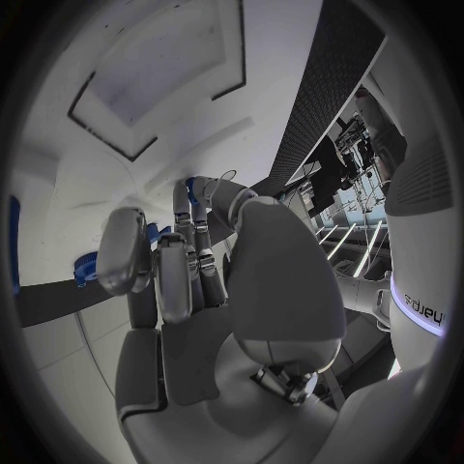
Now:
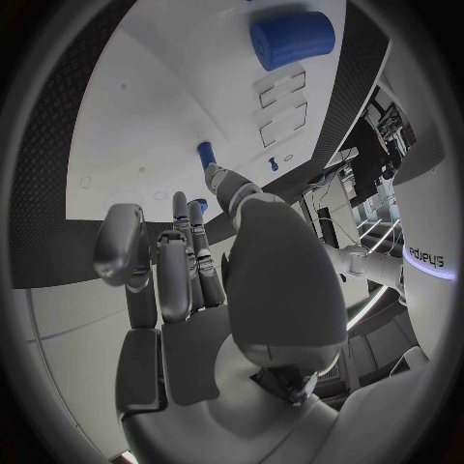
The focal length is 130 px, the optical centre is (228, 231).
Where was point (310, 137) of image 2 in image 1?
[268, 140]
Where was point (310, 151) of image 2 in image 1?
[268, 164]
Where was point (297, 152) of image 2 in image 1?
[244, 166]
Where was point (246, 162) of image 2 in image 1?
[136, 195]
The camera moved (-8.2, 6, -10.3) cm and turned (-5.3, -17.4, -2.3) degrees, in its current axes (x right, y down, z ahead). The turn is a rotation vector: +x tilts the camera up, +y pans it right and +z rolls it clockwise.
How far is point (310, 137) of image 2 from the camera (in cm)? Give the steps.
Match in image 1: (268, 140)
Lens distortion: too large to triangulate
Depth ≈ 21.2 cm
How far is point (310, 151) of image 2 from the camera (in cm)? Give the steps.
Match in image 1: (268, 164)
Lens distortion: too large to triangulate
Depth ≈ 26.9 cm
